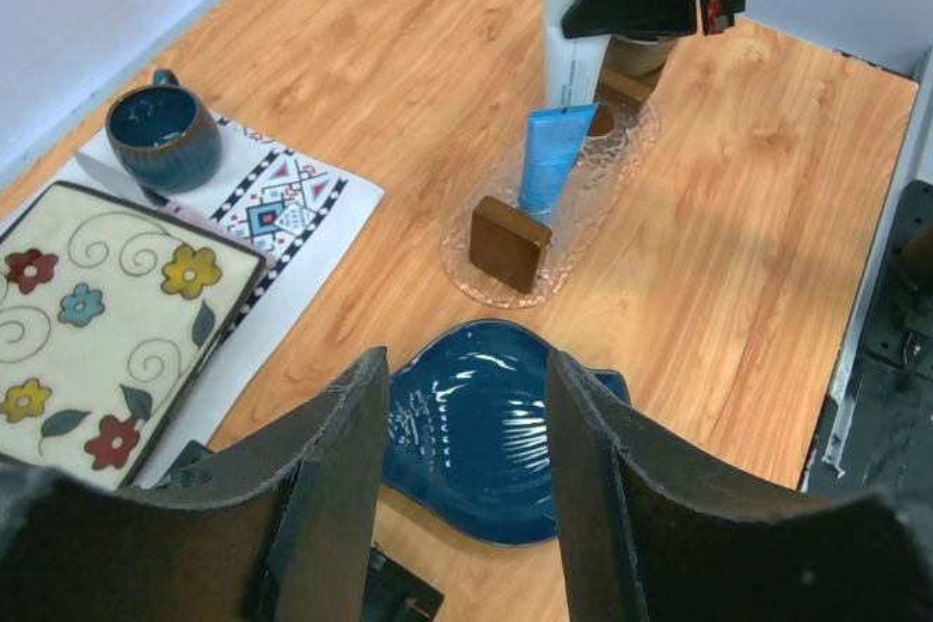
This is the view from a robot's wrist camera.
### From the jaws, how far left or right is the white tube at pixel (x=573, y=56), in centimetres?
6.6 cm right

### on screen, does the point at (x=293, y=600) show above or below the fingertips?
Below

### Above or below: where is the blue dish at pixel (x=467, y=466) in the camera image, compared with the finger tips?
Below

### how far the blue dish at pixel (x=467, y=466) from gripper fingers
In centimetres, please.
About 29.5 cm

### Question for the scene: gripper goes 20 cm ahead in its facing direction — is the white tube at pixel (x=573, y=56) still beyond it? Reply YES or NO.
YES

